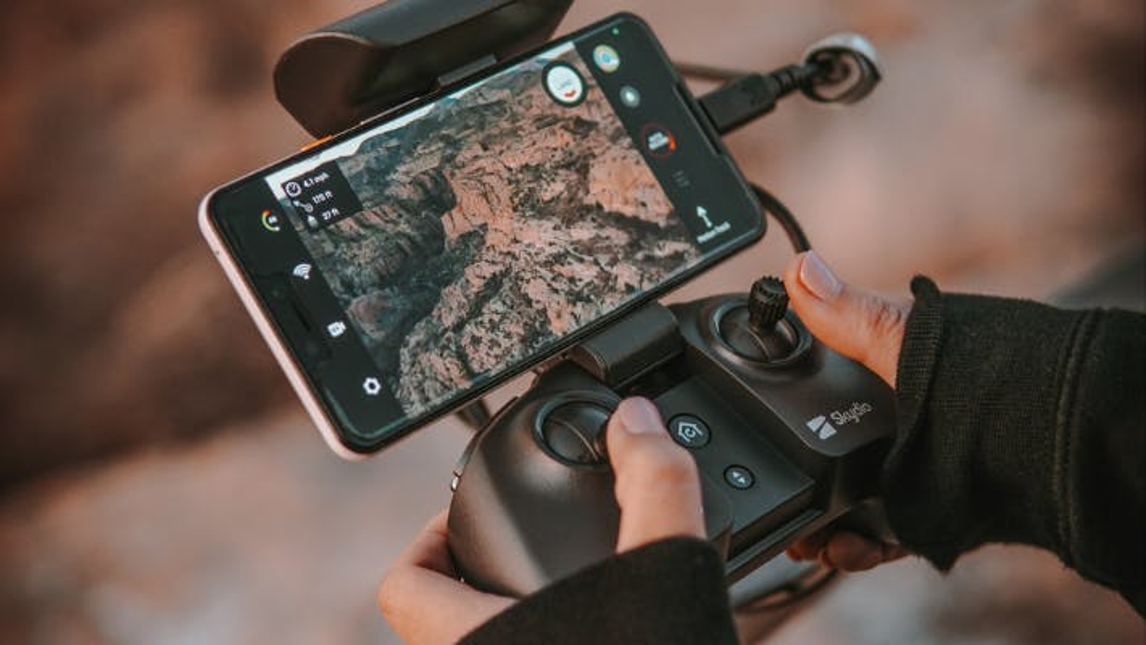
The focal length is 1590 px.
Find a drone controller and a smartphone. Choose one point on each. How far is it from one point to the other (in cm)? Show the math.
Drone controller: pixel (713, 407), depth ≈ 46.9 cm
Smartphone: pixel (481, 228), depth ≈ 47.3 cm
Offset across the image ≈ 8.7 cm
Depth offset = 47.3 - 46.9 = 0.4 cm
Total distance = √(offset across the image² + depth offset²) = √(8.7² + 0.4²) = 8.7 cm
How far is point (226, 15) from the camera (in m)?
0.69
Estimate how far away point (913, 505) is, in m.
0.46
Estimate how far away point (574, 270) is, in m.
0.48
